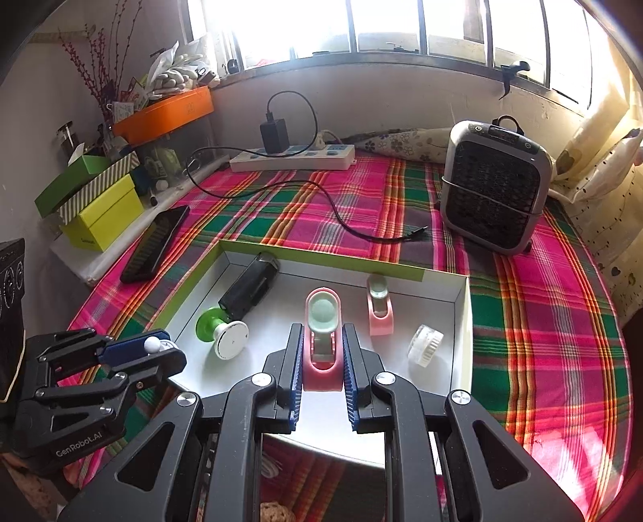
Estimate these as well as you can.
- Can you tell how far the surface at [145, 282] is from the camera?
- ~10.6 inches
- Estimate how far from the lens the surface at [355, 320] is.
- ~7.8 inches
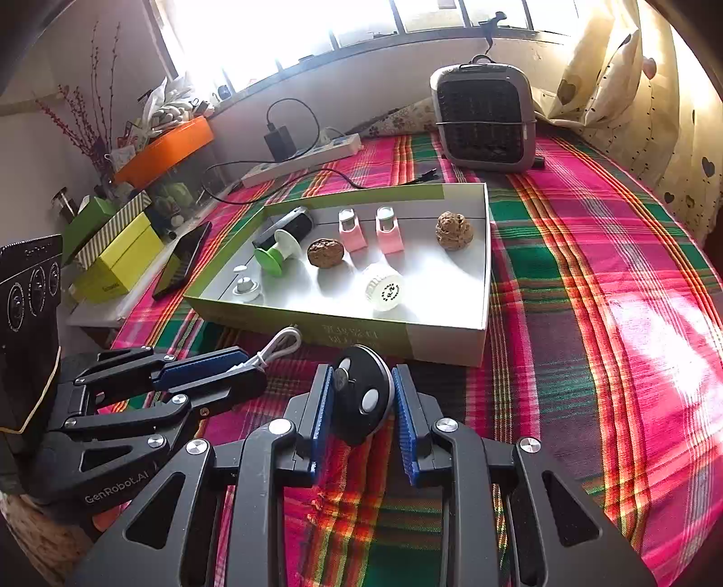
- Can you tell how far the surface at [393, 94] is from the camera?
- ~17.7 inches
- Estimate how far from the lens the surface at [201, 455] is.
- ~2.4 inches
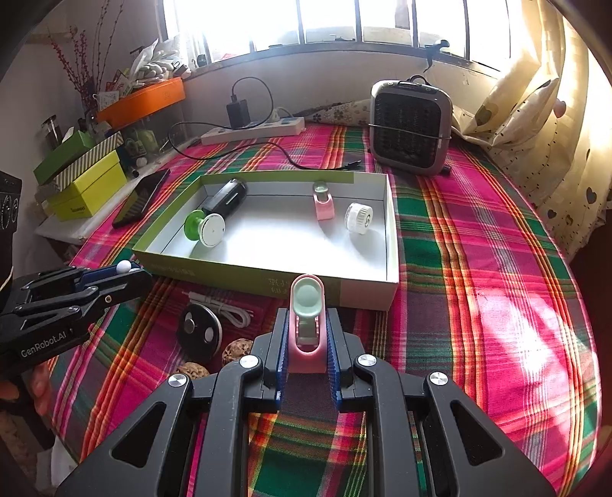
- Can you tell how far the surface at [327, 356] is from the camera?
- ~3.9 inches
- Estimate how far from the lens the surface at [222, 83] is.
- ~19.7 inches
